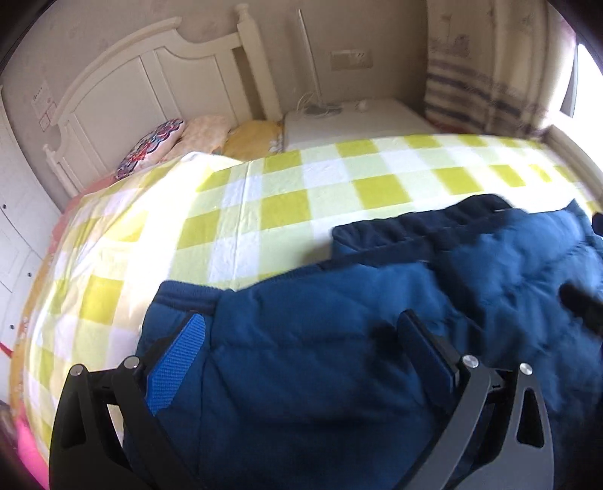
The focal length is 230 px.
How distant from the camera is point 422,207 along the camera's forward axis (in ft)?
0.715

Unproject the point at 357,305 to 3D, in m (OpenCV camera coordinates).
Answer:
(0.031, 0.031, 0.127)

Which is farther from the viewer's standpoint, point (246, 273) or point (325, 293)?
point (246, 273)

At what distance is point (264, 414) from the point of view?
98mm

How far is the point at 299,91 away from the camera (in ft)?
2.748

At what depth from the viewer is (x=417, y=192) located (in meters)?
0.232

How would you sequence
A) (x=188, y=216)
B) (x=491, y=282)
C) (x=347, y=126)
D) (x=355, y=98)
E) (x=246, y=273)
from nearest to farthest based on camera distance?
(x=491, y=282)
(x=246, y=273)
(x=188, y=216)
(x=347, y=126)
(x=355, y=98)

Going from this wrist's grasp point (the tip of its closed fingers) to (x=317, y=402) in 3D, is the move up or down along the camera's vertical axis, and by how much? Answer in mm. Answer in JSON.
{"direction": "down", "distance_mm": 41}

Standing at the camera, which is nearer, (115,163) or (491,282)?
(491,282)

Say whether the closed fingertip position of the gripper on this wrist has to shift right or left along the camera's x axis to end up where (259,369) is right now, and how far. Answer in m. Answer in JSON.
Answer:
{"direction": "left", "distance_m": 0.023}

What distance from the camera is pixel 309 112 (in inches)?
32.74

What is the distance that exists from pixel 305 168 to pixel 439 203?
0.574 ft

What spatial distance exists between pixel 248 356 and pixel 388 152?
0.975 feet

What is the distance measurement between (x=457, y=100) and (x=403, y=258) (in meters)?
0.812

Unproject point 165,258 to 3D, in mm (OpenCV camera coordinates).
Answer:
(-162, 10, 244)

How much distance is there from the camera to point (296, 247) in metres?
0.224

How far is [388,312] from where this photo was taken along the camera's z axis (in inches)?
4.72

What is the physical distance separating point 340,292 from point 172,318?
11.9 cm

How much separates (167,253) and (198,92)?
0.915 metres

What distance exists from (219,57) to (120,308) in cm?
97.9

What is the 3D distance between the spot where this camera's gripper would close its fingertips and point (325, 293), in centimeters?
1.8

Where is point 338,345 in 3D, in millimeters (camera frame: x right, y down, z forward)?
(20, 51, 115)

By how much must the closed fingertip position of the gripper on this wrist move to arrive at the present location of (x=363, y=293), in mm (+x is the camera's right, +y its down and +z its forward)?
(37, -10, 1)

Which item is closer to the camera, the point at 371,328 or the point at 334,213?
the point at 371,328

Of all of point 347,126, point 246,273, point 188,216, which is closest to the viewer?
point 246,273

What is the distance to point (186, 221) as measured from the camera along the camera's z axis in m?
0.286

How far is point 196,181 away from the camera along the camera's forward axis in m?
0.323
